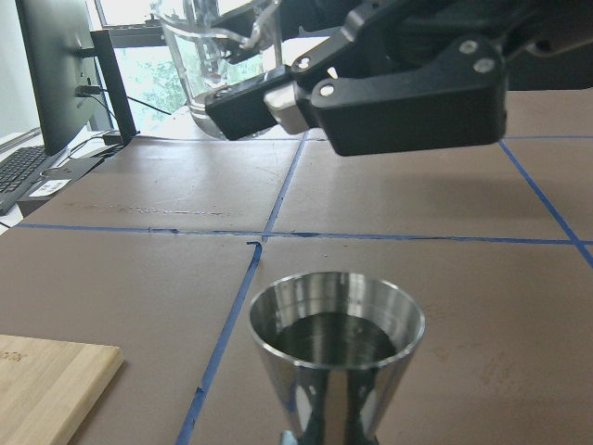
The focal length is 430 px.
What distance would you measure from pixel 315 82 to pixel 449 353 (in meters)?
0.314

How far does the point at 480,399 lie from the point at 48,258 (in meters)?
0.542

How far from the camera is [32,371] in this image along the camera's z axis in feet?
1.243

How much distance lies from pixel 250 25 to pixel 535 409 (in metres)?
0.350

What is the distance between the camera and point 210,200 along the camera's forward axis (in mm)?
704

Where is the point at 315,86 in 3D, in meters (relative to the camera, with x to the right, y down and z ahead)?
(0.007, -0.049, 0.157)

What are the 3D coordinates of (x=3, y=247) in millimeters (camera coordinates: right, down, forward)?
(-415, 36, 609)

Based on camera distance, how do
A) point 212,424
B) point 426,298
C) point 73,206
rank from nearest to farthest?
point 212,424
point 426,298
point 73,206

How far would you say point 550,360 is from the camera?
381 millimetres

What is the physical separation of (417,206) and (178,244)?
351mm

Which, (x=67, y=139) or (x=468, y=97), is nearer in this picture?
(x=468, y=97)

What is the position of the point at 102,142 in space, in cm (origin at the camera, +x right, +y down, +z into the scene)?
(-58.4, -24.2, 130.1)

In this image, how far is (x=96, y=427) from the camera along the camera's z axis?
0.347 metres

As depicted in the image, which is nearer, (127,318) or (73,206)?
(127,318)

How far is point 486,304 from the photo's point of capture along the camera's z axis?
0.450 m

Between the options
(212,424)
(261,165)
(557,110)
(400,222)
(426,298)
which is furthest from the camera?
(557,110)

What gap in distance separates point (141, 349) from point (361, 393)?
33.1 cm

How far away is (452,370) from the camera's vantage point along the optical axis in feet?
1.241

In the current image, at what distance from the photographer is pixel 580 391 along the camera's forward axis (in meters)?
0.351

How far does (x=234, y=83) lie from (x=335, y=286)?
0.096 m

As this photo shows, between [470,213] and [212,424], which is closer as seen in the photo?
[212,424]

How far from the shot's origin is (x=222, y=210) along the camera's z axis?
26.46 inches

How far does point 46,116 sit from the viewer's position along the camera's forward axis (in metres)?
0.811
